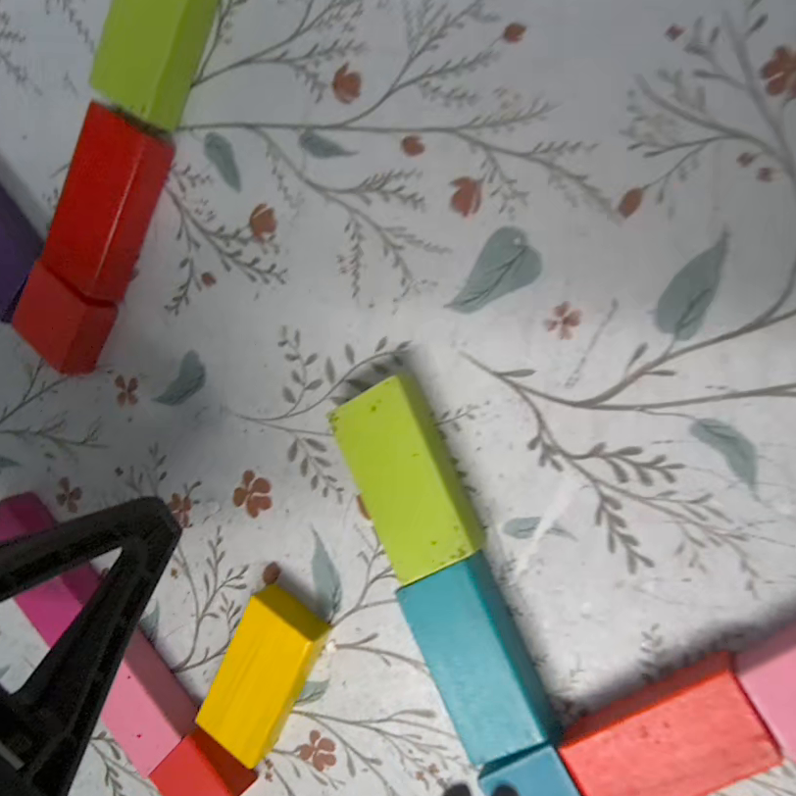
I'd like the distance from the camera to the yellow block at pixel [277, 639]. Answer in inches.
About 9.4 in
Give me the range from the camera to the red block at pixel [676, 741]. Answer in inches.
About 7.7 in
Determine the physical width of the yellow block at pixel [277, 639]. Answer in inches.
About 1.2 in
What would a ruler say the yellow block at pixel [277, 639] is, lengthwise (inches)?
About 2.4 in
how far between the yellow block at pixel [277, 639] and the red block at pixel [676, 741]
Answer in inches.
About 5.5 in
